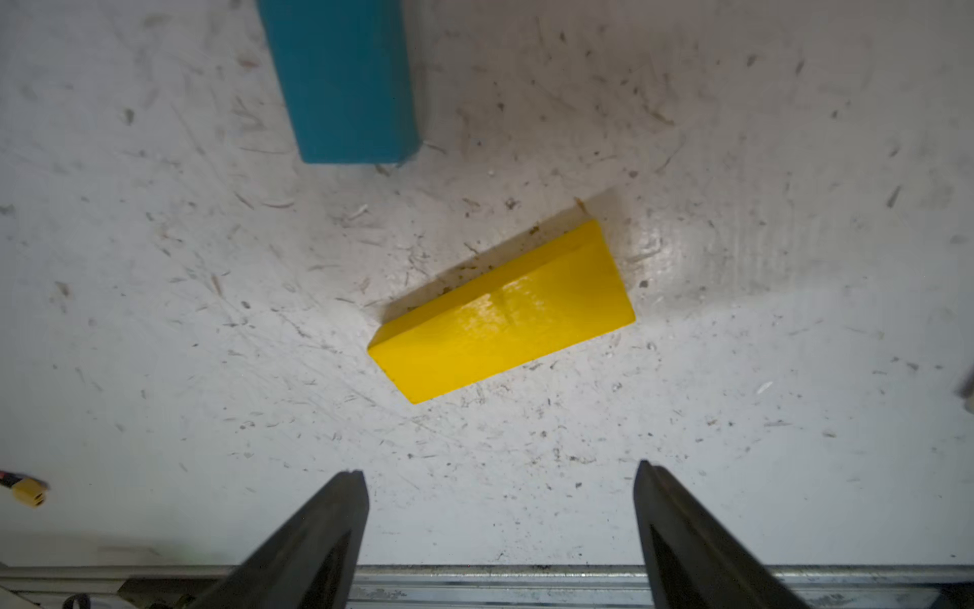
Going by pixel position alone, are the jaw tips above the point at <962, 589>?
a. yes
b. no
a
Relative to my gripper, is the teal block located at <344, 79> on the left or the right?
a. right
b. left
b
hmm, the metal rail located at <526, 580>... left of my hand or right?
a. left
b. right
b
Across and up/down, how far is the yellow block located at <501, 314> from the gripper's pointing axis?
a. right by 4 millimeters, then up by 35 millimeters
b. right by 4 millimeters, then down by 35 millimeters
a
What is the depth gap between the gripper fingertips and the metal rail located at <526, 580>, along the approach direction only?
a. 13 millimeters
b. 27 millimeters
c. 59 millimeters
c
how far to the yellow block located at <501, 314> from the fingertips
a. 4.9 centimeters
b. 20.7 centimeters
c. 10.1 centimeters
a
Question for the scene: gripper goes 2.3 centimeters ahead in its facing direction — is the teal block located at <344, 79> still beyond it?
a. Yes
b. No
a
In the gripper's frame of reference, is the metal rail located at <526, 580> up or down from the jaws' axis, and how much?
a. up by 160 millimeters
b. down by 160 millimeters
b
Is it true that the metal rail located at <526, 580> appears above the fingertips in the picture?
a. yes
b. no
b
